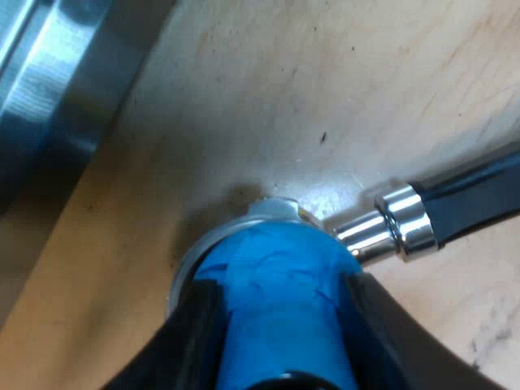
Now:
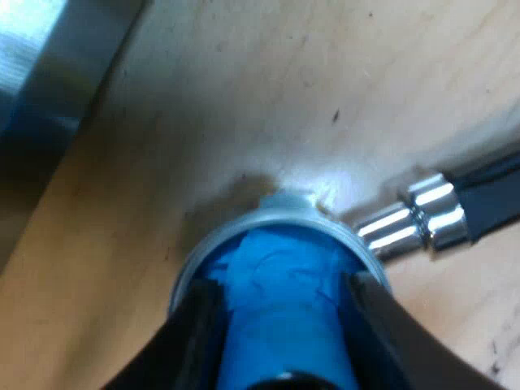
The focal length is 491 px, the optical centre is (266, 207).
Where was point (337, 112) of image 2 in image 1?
[324, 134]
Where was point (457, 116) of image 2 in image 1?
[431, 137]
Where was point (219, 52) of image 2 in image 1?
[219, 83]
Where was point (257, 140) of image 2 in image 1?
[253, 160]
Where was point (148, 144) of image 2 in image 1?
[155, 164]
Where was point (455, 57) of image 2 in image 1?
[428, 84]
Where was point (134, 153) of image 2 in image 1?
[143, 172]
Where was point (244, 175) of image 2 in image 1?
[239, 192]
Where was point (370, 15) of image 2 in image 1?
[353, 49]
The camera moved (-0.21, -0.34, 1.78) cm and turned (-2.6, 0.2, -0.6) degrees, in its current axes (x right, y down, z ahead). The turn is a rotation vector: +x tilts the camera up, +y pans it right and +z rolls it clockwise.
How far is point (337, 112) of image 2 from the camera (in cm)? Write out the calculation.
In image 1: (324, 134)
Lens distortion: small
Corrected for the turn = (324, 134) rotated by (2.6, -0.2, 0.6) degrees = (324, 112)
Shift in x = 324 - 337 = -13 px
Pixels from centre = 324 - 266 = 58 px
Depth = (focal length × move right - pixels from centre × move ahead) / shift = (491 × (-0.21) - 58 × 1.78) / (-13) = (-103.11 - 103.24) / (-13) = -206.35 / (-13) = 15.9 cm
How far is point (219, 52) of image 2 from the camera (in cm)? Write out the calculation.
In image 1: (219, 83)
Lens distortion: small
Corrected for the turn = (219, 83) rotated by (2.6, -0.2, 0.6) degrees = (218, 58)
Shift in y = 58 - 52 = 6 px, too small to triangulate
Depth by eye ≈ 15.7 cm
